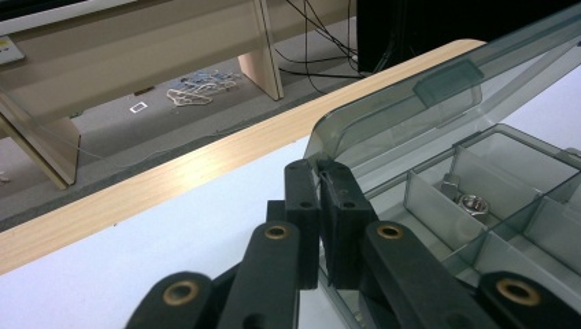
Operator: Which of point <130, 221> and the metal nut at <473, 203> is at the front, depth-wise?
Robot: metal nut at <473, 203>
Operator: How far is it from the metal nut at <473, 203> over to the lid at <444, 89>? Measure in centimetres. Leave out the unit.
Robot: 13.3
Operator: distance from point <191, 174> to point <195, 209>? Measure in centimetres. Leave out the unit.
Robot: 8.5
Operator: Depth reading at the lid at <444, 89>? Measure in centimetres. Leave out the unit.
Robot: 12.7
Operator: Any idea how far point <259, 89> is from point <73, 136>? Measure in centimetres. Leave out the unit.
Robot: 114.3
